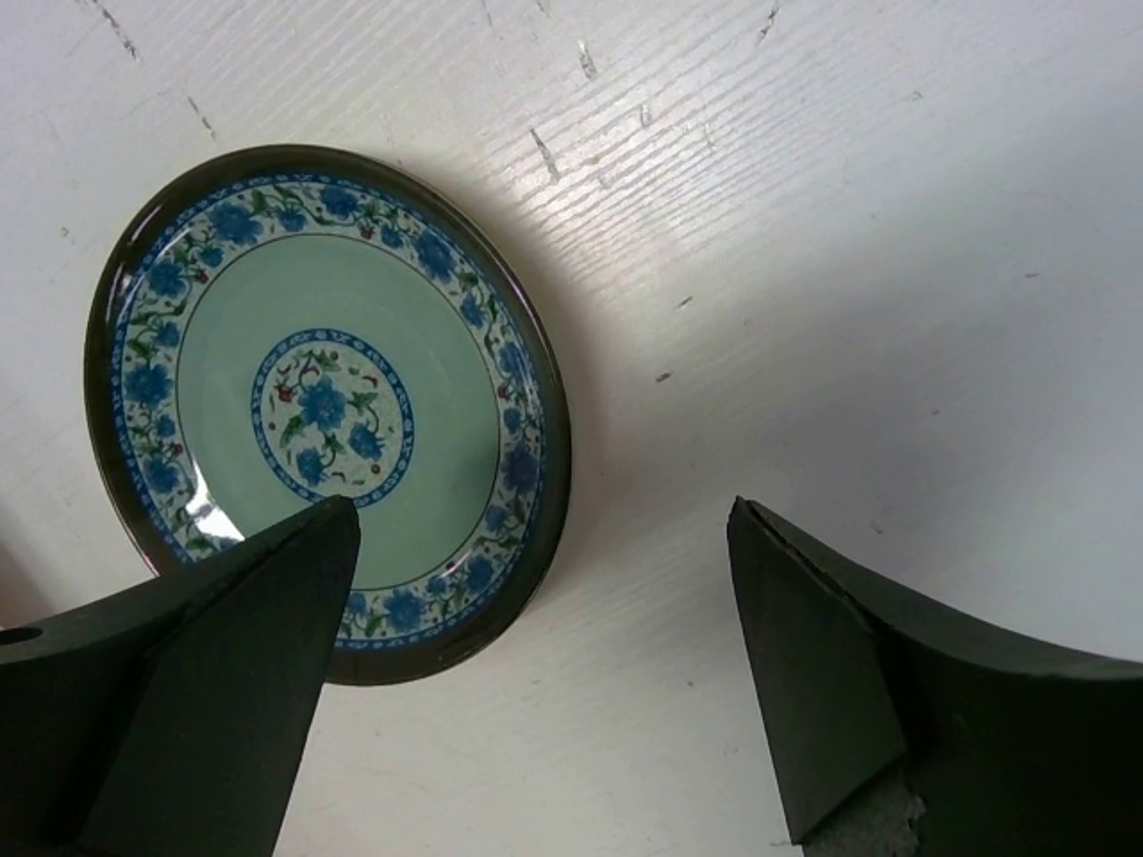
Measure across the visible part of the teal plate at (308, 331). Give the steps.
True size ≈ 14.7 cm
Edge pixels: (108, 266), (556, 543)
Size in pixels = √((556 - 108)² + (543 - 266)²) = 527 px
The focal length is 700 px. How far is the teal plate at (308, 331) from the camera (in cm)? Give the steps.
Distance from the camera = focal length · true size / size in pixels = 700 · 14.7 / 527 = 19.5 cm
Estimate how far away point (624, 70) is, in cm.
17.9
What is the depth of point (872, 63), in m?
0.17
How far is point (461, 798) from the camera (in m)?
0.25
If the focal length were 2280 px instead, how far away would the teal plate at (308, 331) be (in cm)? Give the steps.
Distance from the camera = focal length · true size / size in pixels = 2280 · 14.7 / 527 = 63.6 cm
